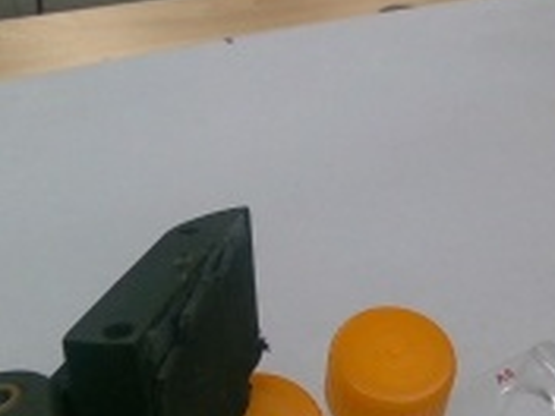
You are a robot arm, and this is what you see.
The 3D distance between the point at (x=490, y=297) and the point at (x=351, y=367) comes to 188 mm.
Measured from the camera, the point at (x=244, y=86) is 390 mm away.
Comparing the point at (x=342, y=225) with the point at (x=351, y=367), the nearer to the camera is the point at (x=351, y=367).
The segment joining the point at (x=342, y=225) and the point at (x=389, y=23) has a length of 201 mm.
